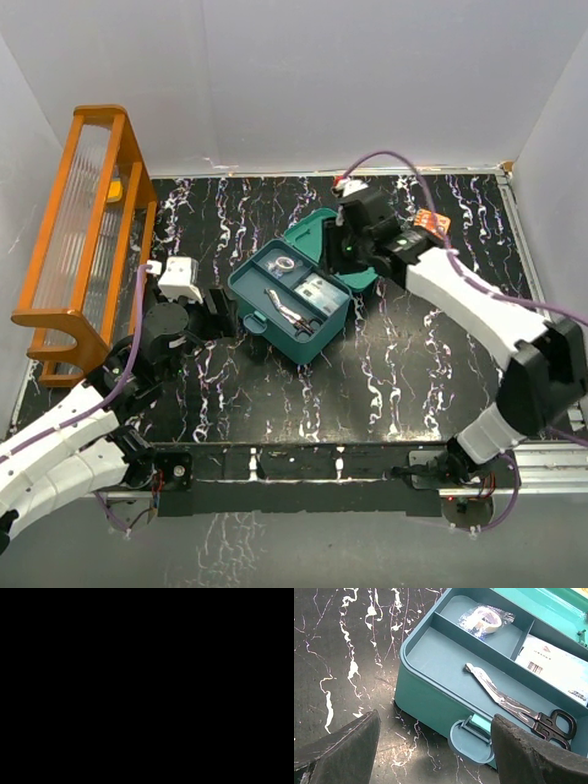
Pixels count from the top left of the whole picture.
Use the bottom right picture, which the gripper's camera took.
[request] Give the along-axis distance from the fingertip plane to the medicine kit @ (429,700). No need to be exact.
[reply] 0.08 m.
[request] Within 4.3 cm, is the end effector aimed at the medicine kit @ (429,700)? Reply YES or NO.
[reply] NO.
